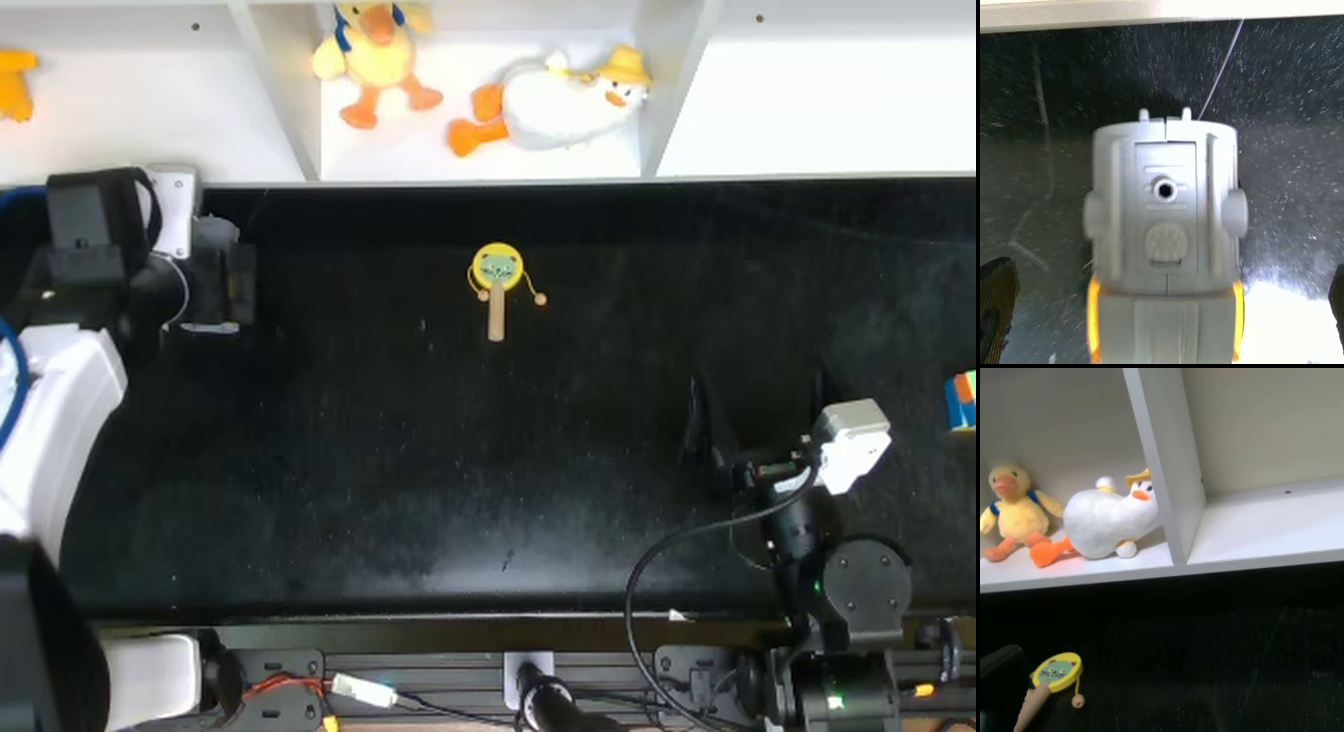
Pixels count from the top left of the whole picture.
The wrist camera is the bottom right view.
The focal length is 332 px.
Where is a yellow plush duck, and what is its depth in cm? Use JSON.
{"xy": [1013, 510], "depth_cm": 42.2}
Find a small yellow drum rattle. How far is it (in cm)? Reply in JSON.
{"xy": [1053, 678], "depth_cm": 32.0}
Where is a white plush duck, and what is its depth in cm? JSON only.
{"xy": [1109, 519], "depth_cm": 33.8}
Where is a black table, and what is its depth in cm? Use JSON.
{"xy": [1320, 620], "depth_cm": 31.9}
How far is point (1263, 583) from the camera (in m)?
0.384
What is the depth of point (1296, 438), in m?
0.435
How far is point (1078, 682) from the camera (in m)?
0.315
